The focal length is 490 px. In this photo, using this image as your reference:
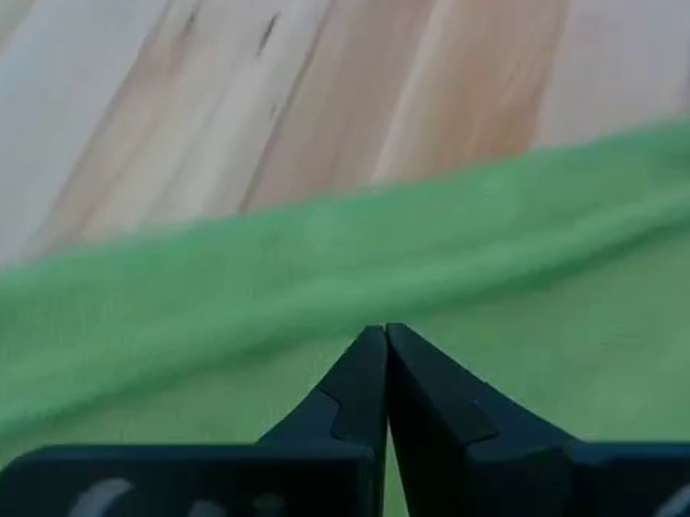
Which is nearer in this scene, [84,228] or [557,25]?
[84,228]

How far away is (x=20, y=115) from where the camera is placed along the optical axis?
157 mm

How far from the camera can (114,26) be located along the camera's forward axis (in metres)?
0.169

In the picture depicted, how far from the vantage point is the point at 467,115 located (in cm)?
16.1

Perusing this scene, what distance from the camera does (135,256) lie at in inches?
5.59

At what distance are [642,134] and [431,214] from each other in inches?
2.90

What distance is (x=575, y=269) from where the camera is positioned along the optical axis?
0.141 meters

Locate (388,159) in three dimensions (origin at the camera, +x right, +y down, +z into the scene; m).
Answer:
(0.014, -0.031, 0.155)

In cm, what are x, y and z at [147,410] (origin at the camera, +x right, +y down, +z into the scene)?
(-5.3, 4.1, 13.0)

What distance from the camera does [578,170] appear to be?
0.497 ft

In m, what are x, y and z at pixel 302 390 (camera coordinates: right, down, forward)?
(-0.011, 0.035, 0.131)

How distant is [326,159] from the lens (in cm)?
15.4

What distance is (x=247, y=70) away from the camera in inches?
6.47

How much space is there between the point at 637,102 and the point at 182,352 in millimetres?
164

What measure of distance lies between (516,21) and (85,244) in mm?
161

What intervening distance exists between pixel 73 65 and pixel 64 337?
0.305 ft

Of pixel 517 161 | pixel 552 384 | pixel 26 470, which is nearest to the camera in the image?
pixel 26 470

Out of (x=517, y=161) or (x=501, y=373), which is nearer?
(x=501, y=373)

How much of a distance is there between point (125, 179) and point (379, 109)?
0.275 ft

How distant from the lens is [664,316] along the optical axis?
5.44 inches

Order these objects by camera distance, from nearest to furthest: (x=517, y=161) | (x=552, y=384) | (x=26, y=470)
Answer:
(x=26, y=470) → (x=552, y=384) → (x=517, y=161)

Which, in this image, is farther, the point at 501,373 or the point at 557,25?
the point at 557,25

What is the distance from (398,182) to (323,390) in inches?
3.63
